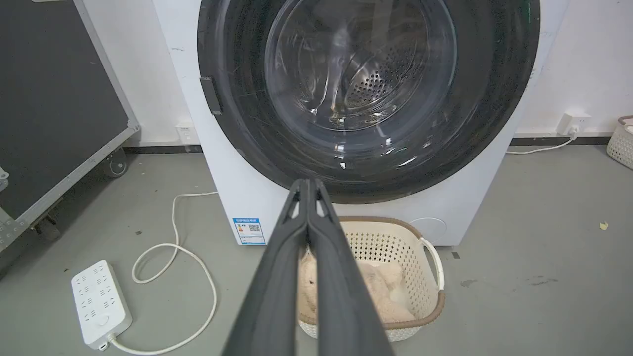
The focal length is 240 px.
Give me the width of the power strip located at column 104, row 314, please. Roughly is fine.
approx. 11 cm
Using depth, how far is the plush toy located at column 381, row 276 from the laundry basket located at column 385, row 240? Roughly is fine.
approx. 9 cm
